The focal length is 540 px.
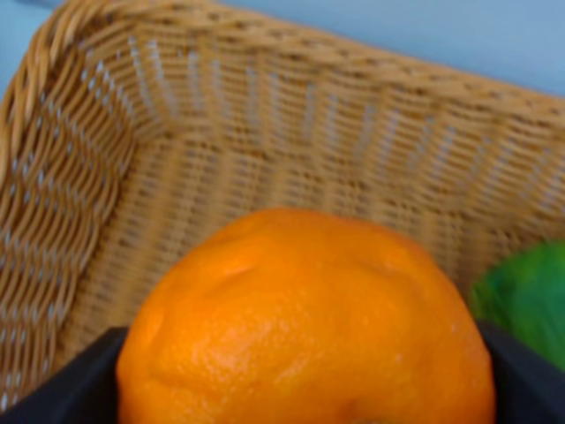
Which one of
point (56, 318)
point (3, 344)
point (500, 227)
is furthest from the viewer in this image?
point (500, 227)

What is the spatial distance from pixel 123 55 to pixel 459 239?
173 mm

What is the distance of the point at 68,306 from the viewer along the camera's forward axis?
232 mm

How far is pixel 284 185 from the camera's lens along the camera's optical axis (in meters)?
0.263

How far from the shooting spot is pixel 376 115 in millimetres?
230

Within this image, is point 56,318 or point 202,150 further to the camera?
point 202,150

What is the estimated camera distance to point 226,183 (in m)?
0.257

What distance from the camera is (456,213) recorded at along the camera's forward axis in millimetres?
257

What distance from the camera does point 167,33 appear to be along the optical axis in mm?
226

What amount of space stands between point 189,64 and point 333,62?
0.065m

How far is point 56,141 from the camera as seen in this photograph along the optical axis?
0.214 m

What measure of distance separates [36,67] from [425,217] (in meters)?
0.179

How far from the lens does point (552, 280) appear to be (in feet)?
0.646

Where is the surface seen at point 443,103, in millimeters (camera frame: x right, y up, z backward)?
(64, 44, -217)

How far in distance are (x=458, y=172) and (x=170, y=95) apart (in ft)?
0.444

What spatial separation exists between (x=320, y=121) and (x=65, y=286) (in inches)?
5.17

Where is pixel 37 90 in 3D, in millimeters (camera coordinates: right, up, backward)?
(-92, 46, -201)

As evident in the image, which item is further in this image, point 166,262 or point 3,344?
point 166,262

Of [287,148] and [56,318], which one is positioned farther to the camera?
[287,148]

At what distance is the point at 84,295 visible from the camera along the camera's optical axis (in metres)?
0.237

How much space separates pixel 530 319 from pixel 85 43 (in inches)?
7.86

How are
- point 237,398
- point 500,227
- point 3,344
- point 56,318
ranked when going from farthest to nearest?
point 500,227, point 56,318, point 3,344, point 237,398

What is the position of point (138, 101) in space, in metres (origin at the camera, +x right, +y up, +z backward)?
(-0.067, 0.051, -0.248)
